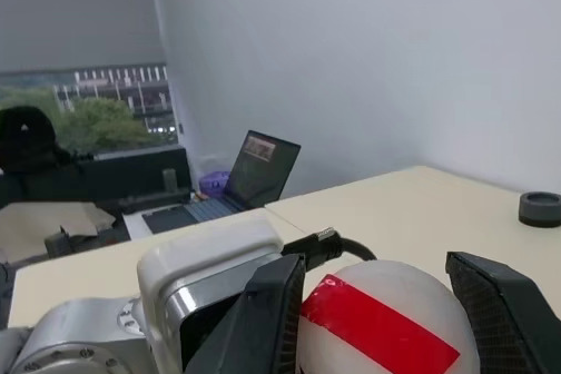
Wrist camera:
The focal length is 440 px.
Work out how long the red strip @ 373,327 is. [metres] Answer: 0.029 m
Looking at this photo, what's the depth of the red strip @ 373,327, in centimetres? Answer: 8.0 cm
